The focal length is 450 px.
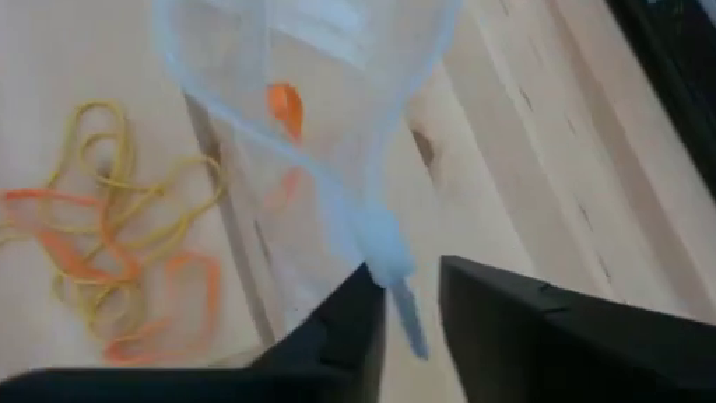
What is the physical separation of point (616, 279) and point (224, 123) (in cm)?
27.9

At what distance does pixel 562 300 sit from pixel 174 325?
0.21 meters

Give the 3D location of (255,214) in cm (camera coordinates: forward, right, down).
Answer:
(26.0, -5.9, 0.8)

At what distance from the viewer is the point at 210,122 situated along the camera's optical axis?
26.9 cm

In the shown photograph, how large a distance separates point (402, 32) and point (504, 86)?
0.09m

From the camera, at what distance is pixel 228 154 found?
0.27m

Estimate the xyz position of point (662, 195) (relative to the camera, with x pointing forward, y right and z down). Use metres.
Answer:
(0.340, 0.234, -0.005)

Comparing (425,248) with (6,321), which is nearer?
(6,321)

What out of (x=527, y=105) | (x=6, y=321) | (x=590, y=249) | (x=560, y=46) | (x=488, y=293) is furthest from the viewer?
(x=560, y=46)

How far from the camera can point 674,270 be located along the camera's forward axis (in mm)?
322

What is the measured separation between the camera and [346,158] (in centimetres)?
28.0

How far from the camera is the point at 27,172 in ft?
0.78

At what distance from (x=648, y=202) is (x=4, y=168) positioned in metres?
0.41

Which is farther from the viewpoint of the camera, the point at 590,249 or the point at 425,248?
the point at 590,249

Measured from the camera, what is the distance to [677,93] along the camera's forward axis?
35.8cm

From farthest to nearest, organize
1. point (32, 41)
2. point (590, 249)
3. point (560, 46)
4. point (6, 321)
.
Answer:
point (560, 46) → point (590, 249) → point (32, 41) → point (6, 321)

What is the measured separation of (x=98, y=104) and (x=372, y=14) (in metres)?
0.18

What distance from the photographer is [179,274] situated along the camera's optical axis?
24.2 centimetres

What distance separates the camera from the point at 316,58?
0.29m

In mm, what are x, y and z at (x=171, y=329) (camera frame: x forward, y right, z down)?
(233, -95, 65)

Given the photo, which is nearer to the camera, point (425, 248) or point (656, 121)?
point (425, 248)

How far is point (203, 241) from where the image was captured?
24.9cm

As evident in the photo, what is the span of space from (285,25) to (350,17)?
0.142ft
